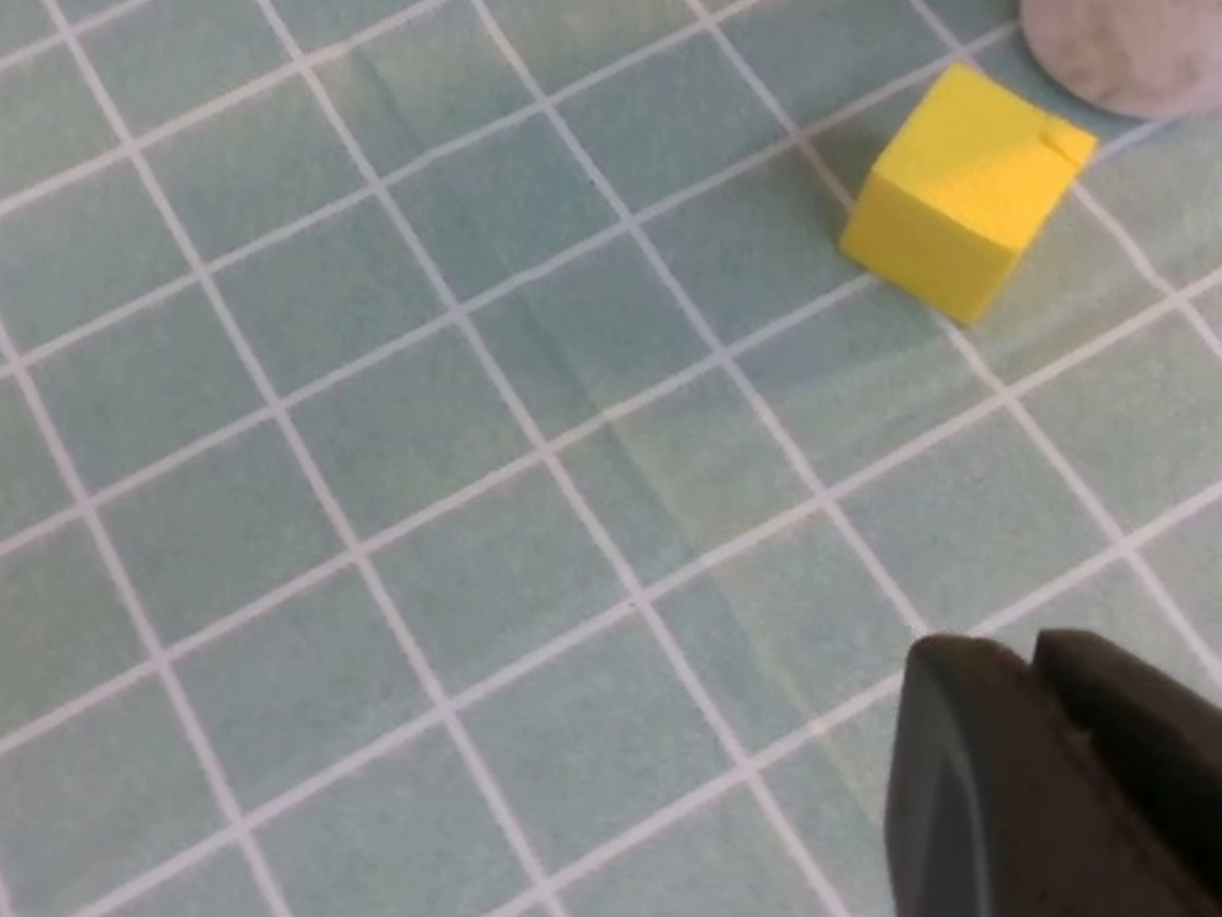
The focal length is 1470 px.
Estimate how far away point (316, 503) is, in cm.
32.6
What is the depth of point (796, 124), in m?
0.36
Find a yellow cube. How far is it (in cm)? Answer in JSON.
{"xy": [961, 192], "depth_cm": 31.3}
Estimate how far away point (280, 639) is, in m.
0.31
